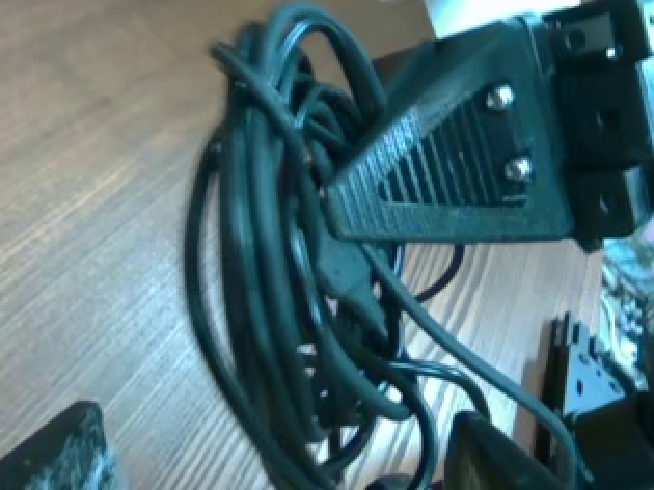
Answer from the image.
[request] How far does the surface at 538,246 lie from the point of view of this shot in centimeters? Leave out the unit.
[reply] 69.3
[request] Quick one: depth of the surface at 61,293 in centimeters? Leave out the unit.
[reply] 35.2
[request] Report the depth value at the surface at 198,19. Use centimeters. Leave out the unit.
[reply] 55.0
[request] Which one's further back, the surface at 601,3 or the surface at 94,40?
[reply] surface at 94,40
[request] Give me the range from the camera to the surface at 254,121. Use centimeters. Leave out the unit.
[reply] 13.2
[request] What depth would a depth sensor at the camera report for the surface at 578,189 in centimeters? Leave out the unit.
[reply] 19.3
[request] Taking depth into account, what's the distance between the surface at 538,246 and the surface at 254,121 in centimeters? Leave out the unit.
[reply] 60.6
